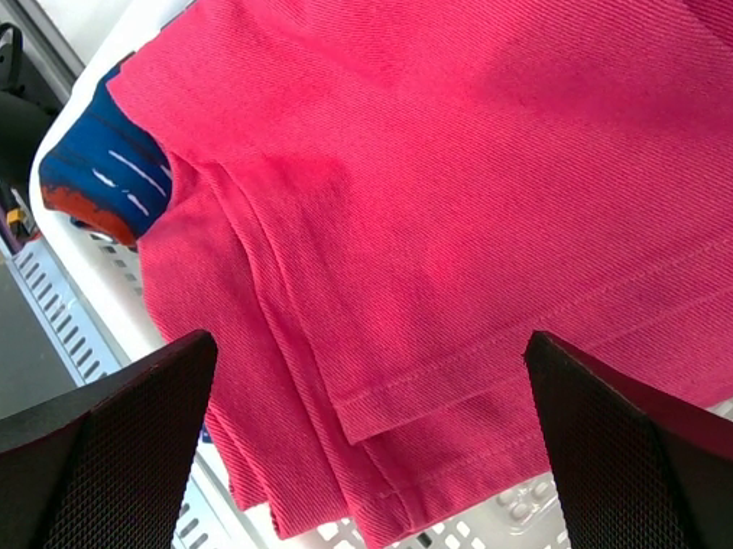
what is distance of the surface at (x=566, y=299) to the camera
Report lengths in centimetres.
21.7
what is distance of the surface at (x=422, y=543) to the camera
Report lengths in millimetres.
257
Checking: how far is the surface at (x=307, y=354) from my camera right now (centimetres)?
24.8
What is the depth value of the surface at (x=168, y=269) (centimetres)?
25.1
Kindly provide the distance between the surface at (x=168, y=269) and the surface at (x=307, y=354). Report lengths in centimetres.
7.2
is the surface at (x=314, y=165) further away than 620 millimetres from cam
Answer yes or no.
No.
